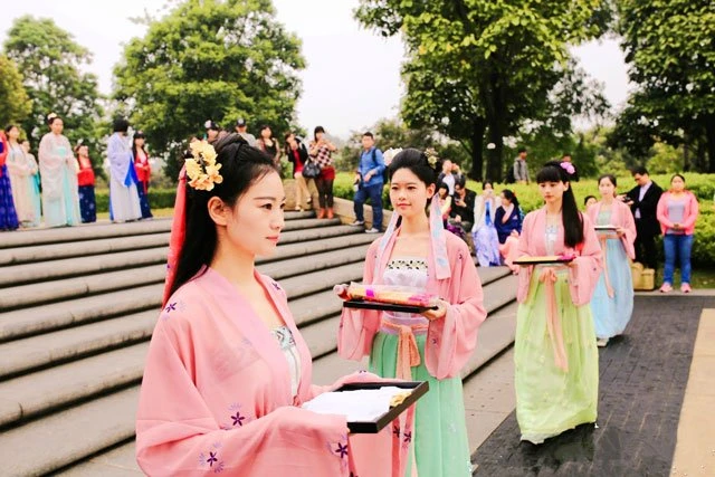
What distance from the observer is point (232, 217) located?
2242mm

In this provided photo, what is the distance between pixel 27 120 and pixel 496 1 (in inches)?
1014

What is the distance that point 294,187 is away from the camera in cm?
1391

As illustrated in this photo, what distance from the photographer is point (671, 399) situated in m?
6.37

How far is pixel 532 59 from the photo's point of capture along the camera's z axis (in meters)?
19.4

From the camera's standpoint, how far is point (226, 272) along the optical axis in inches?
90.0

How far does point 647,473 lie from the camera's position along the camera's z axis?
472 cm

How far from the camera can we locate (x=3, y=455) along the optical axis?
13.4ft

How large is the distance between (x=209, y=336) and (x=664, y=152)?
44.9m

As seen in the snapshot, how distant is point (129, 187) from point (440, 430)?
9.54 m

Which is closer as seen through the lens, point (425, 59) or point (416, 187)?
point (416, 187)

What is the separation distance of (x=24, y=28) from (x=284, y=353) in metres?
42.0

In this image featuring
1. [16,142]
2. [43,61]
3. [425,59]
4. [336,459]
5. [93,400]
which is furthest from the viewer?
[43,61]

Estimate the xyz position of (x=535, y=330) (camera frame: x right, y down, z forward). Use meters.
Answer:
(1.49, 0.77, 5.86)

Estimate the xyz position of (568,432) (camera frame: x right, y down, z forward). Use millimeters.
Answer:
(1695, 1565, 5621)

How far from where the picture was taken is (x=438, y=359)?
3719 millimetres

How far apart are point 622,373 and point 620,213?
3018 mm

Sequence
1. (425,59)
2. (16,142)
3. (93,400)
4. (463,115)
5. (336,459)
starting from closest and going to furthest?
(336,459)
(93,400)
(16,142)
(425,59)
(463,115)

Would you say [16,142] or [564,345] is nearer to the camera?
[564,345]

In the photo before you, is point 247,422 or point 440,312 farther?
point 440,312

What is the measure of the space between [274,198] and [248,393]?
2.07 ft

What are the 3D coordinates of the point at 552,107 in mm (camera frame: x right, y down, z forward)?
(8121, -5445, 29094)

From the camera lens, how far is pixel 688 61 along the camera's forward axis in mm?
21391
